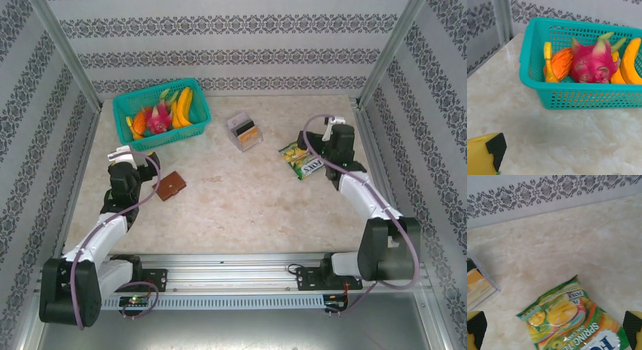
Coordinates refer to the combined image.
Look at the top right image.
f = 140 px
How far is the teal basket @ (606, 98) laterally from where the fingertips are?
Right: 2.3 inches.

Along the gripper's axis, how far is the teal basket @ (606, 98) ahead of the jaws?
6.6 inches.

